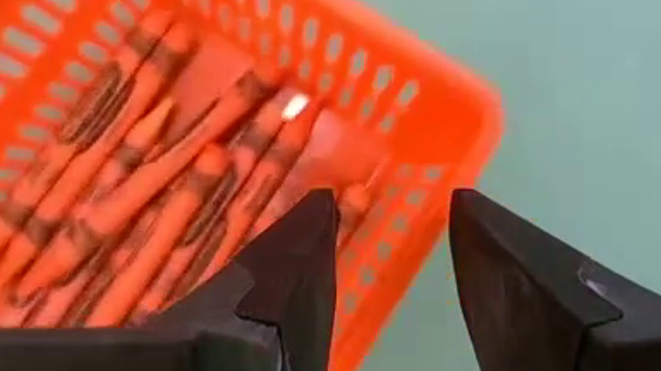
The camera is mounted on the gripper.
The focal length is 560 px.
Operator: If the camera had to face the orange-red crayon near [86, 122] squarely, which way would it rotate, right or left?
Robot: left
Operator: Going to the orange-red crayon near [86, 122] and then back again, does the gripper move rightward first, in the camera's view?
Robot: no
